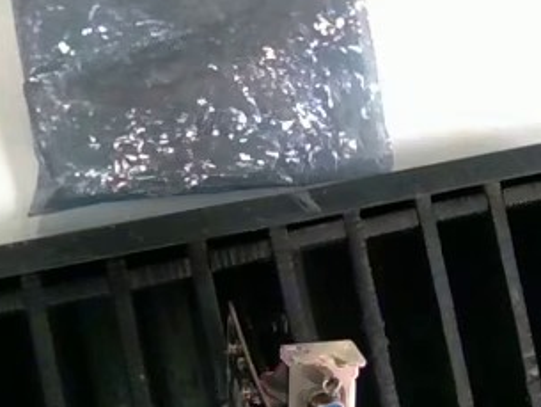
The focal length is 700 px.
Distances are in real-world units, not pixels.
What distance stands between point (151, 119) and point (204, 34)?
0.220 ft

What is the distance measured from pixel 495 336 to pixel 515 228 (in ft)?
0.207

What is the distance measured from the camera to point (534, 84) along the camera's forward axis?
50.9 centimetres

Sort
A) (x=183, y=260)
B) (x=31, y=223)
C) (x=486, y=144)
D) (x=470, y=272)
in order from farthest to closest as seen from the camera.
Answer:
(x=486, y=144)
(x=31, y=223)
(x=470, y=272)
(x=183, y=260)

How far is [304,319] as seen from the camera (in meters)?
0.338

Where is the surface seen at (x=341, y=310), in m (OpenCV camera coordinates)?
(0.037, 0.056, 0.361)

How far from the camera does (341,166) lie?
459mm

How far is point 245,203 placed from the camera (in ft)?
1.060

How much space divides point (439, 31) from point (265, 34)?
130 millimetres

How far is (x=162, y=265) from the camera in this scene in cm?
32.9

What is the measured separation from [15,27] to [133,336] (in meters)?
0.221

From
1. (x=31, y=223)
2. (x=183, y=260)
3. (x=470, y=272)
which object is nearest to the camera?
(x=183, y=260)

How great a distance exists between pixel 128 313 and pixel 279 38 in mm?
225

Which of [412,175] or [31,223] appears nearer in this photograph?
[412,175]

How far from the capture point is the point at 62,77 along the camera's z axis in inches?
16.85

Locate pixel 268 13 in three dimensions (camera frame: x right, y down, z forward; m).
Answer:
(-0.001, -0.125, 0.465)

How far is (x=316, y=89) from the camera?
46.4cm

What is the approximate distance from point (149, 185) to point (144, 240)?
124 millimetres

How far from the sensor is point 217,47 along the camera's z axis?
17.87 inches

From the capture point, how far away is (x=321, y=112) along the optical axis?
46.2 centimetres

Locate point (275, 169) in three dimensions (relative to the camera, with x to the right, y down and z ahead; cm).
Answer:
(0.4, -2.1, 44.7)

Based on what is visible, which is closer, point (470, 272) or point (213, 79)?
point (470, 272)
